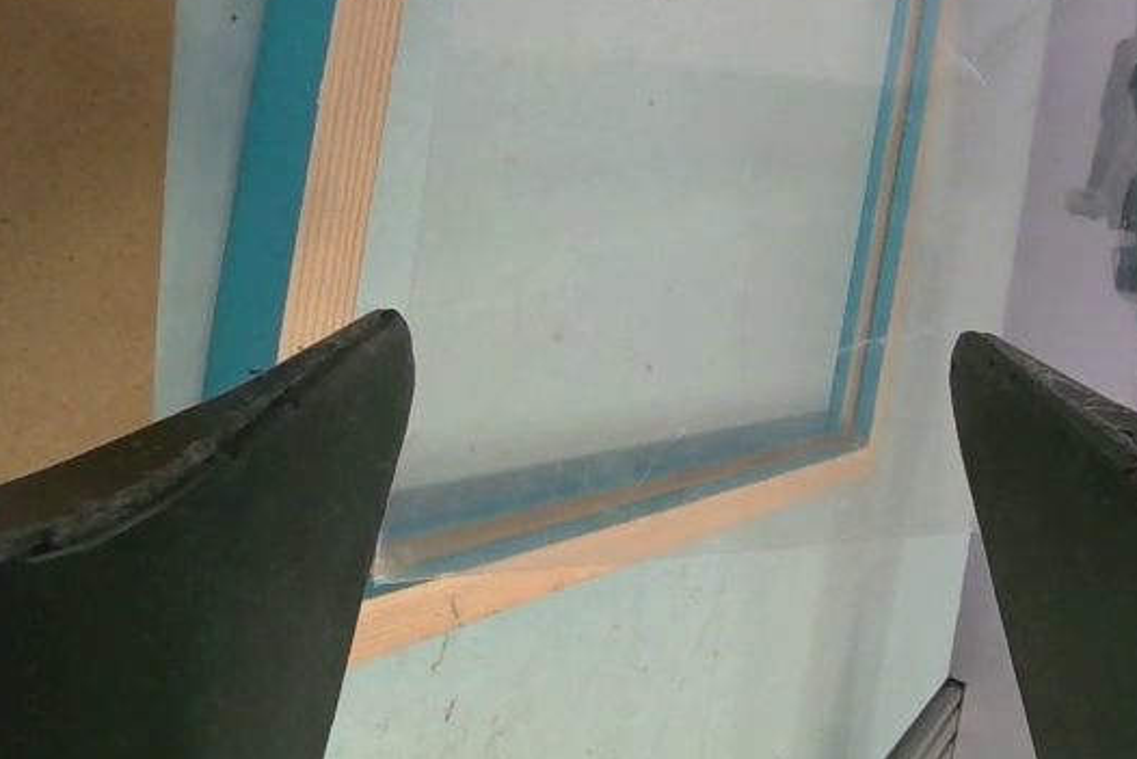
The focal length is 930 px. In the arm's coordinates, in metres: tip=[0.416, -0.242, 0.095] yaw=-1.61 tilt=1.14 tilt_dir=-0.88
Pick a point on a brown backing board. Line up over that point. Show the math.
Brown backing board: pixel (52, 318)
Going straight down, the gripper lands at: (341, 289)
Offset right in the picture ≈ -0.055 m
Offset up in the picture ≈ 0.009 m, after correcting for the viewing angle (in raw pixels, the point is below the landing spot)
Picture right, in the arm's axes = (cos(yaw), sin(yaw)) = (cos(-1.61), sin(-1.61)) = (-0.039, -0.999)
Picture up, in the arm's axes = (-sin(yaw), cos(yaw)) = (0.999, -0.039)
Move = offset right × picture right + offset up × picture up = -0.055 × (-0.039, -0.999) + 0.009 × (0.999, -0.039) = (0.011, 0.055) m
New position = tip + move = (0.416, -0.242) + (0.011, 0.055) = (0.427, -0.187) m
Length of the move = √(0.011² + 0.055²) = 0.056 m
Lined up already (within 0.02 m)? 0.056 ≥ 0.02, so no
